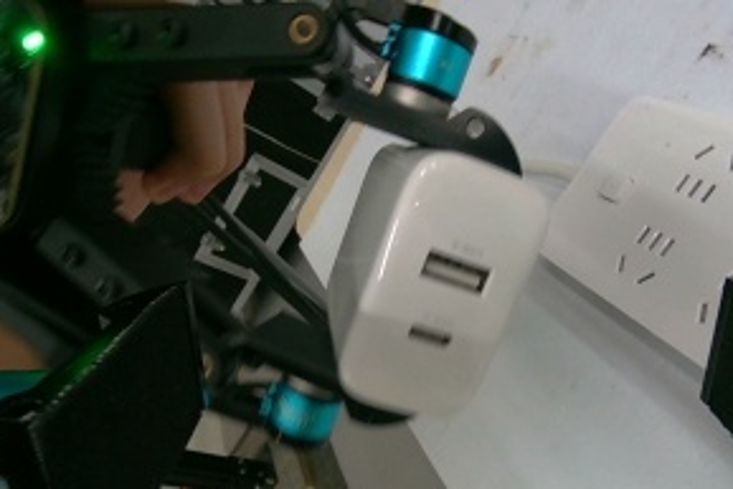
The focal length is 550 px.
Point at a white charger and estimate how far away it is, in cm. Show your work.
Pixel: (447, 221)
Endpoints: (383, 406), (472, 158)
Size in pixels = sqrt((472 - 383)**2 + (406 - 158)**2) = 263 px
Actual size ~ 3.9 cm
Distance from the camera = focal length * actual size / size in pixels = 550 * 3.9 / 263 = 8.2 cm
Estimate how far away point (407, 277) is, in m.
0.079
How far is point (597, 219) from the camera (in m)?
0.248
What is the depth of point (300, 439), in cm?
10.0
